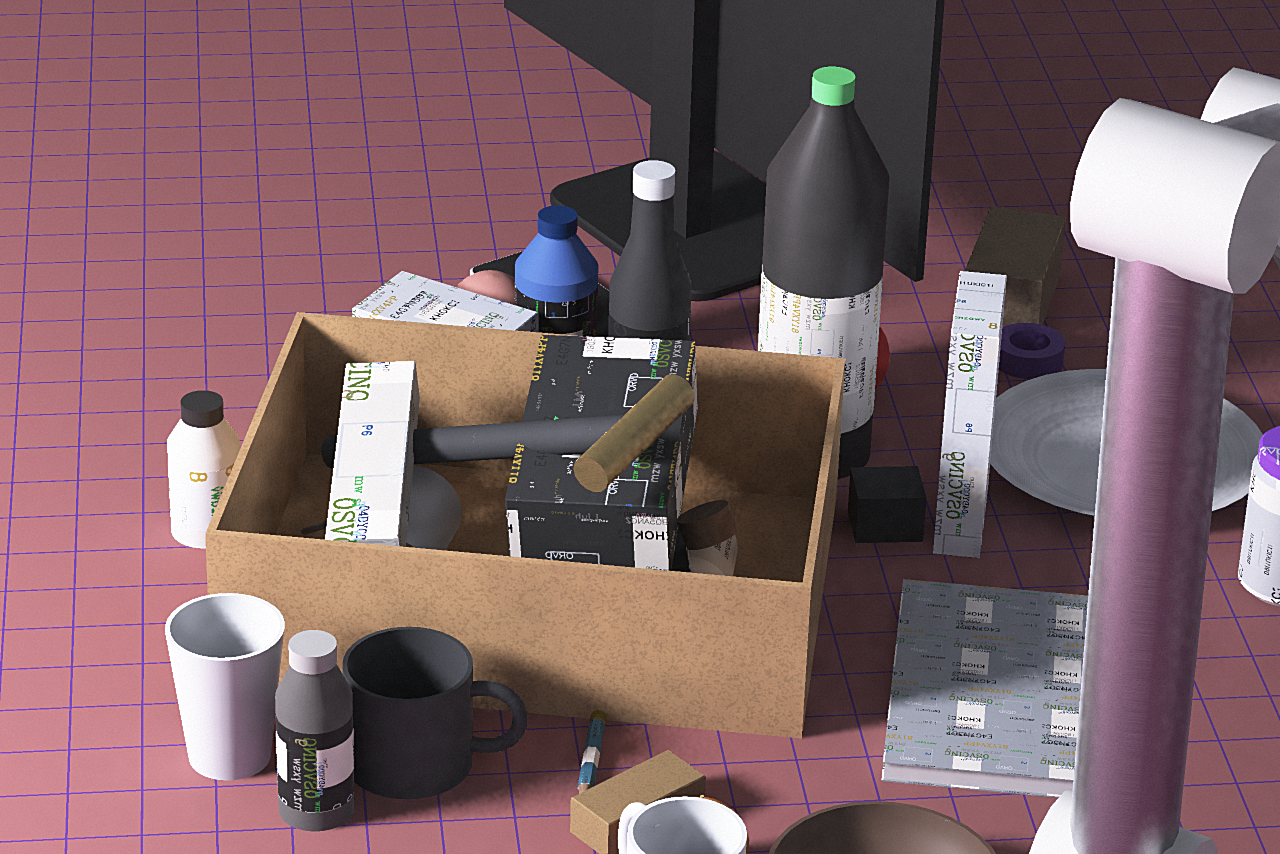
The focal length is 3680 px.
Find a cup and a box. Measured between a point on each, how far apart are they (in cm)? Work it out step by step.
Cup: pixel (226, 681), depth ≈ 234.0 cm
Box: pixel (1022, 259), depth ≈ 291.2 cm
Offset in the image plane ≈ 63.7 cm
Depth offset = 291.2 − 234.0 = 57.2 cm
Straight-line distance = √(offset in the image plane² + depth offset²) = √(63.7² + 57.2²) = 85.6 cm
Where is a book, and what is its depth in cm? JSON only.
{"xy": [985, 688], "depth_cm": 247.6}
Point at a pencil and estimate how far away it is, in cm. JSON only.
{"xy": [592, 751], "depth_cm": 241.3}
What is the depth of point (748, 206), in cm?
307.1
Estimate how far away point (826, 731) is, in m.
2.455
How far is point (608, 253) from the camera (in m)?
3.015
